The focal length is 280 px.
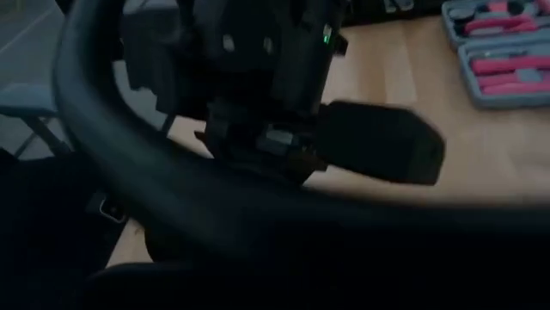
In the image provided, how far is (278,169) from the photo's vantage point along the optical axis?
0.516 feet

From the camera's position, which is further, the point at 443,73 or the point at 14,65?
the point at 14,65

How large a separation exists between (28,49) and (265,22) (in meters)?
4.084

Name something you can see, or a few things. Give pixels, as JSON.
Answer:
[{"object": "cord strand", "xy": [361, 226]}]

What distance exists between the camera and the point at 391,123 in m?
0.098

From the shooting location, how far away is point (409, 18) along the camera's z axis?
0.546 metres

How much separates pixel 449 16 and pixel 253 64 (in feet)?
1.759

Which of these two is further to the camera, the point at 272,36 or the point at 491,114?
the point at 491,114

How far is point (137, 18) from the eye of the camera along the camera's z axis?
0.361 feet

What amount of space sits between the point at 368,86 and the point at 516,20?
9.96 inches

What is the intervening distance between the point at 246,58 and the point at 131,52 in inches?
2.07

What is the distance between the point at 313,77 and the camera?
149 millimetres

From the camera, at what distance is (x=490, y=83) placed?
0.383m

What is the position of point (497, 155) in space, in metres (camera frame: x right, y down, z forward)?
(0.270, -0.002, 0.341)

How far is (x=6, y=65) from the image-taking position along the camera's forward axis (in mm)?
2855

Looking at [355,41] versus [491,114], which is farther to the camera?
[355,41]

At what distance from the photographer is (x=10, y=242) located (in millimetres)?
569

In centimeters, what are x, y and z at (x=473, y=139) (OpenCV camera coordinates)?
(25.6, -2.3, 36.1)
